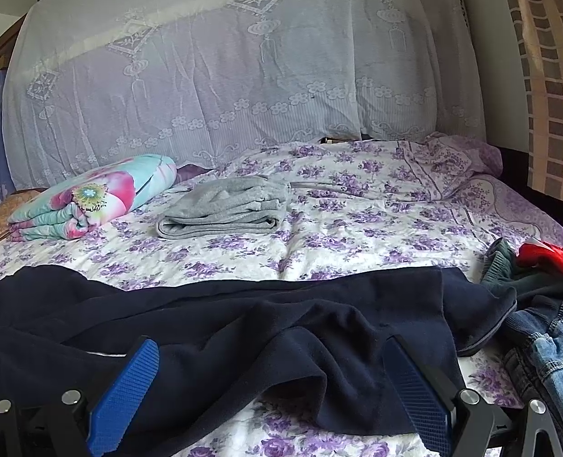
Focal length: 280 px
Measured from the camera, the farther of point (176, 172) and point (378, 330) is point (176, 172).
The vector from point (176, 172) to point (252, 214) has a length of 51.2 centimeters.
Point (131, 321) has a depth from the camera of 22.4 centimeters.
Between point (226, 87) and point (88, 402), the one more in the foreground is point (88, 402).
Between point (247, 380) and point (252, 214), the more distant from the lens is point (252, 214).
